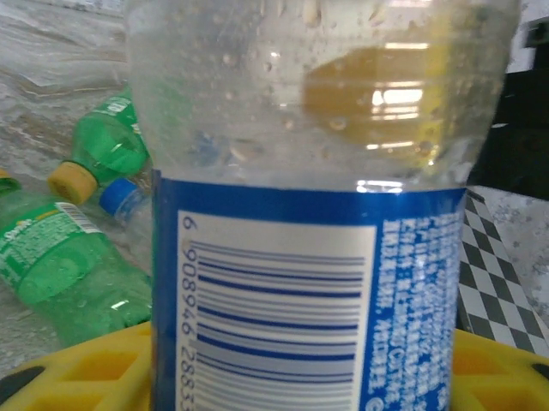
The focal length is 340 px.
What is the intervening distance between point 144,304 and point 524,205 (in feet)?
2.226

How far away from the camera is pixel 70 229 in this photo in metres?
0.209

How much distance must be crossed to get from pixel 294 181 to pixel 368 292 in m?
0.018

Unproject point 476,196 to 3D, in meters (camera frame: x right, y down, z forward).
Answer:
(0.370, -0.018, 0.624)

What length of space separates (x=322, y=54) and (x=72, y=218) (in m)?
0.222

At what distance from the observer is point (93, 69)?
1.213ft

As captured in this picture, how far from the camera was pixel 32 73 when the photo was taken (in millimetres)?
327

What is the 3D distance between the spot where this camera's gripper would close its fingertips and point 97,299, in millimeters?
151

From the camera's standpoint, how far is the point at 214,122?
5.2cm

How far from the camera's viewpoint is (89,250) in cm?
20.8

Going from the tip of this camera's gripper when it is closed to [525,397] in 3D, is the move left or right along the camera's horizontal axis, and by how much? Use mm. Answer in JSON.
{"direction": "right", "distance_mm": 41}

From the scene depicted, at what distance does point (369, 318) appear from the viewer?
45mm

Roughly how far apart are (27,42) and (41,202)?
0.781 feet

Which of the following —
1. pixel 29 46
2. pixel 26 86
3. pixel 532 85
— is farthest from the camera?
pixel 29 46

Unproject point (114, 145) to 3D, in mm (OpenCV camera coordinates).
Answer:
(-131, -48, 268)

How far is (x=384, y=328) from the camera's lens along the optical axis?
1.78 inches

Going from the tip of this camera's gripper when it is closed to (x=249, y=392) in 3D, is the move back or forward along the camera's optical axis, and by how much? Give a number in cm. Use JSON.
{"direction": "back", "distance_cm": 4.7}

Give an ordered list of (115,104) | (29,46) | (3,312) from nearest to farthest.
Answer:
(3,312)
(115,104)
(29,46)

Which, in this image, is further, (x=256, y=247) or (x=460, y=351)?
(x=460, y=351)

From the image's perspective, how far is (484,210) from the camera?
60.1cm

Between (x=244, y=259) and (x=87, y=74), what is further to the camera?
(x=87, y=74)

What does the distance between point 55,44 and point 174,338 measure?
432mm

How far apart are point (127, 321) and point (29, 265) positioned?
65 millimetres

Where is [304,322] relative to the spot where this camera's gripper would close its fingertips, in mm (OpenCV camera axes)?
(2, -20, -48)

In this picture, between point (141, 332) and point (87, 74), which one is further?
point (87, 74)

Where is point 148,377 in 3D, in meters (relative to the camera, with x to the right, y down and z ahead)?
(-0.024, 0.031, 0.061)

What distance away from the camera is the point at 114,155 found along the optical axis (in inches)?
10.56
